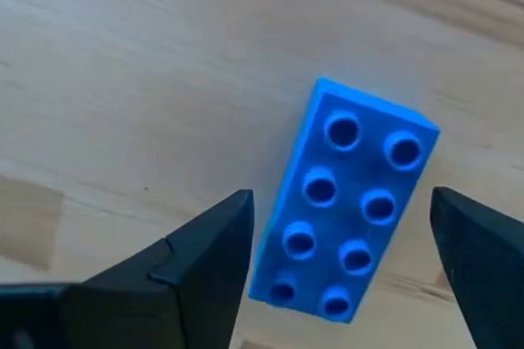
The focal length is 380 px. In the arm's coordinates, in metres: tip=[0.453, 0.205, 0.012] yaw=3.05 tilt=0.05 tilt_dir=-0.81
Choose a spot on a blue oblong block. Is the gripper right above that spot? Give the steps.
Blue oblong block: pixel (367, 139)
Spot straight below the gripper: (347, 204)
Gap right in the image ≈ 0.003 m
Gap up in the image ≈ 0.023 m
Image right, in the arm's axes = (cos(yaw), sin(yaw)) = (cos(3.05), sin(3.05)) = (-0.996, 0.091)
Image up, in the arm's axes = (-sin(yaw), cos(yaw)) = (-0.091, -0.996)
Move = gap right × image right + gap up × image up = 0.003 × (-0.996, 0.091) + 0.023 × (-0.091, -0.996) = (-0.005, -0.023) m
Target = tip + move = (0.453, 0.205) + (-0.005, -0.023) = (0.448, 0.182) m
Distance to move = √((-0.005)² + (-0.023)²) = 0.024 m
Lined up (within 0.02 m)? 0.024 ≥ 0.02, so no
